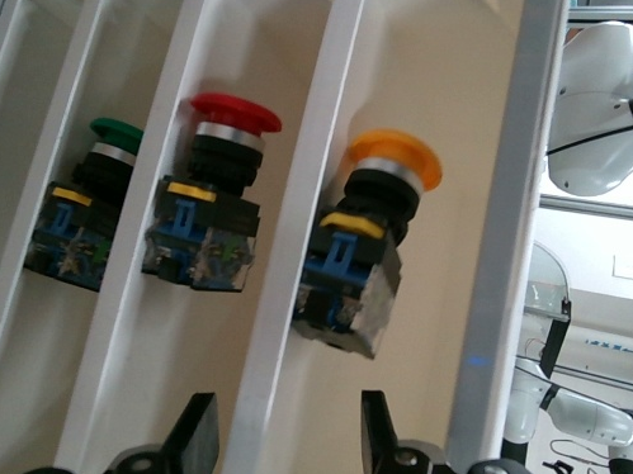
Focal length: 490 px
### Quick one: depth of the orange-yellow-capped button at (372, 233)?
about 15.9 centimeters

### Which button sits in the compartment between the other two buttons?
The red-capped button is between the green-capped one and the orange-capped one.

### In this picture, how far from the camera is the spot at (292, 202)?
about 16.1 centimeters

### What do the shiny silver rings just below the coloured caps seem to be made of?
Shiny metal

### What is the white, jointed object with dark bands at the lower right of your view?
It looks like a white robot arm.

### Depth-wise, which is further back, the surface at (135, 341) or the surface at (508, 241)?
the surface at (135, 341)

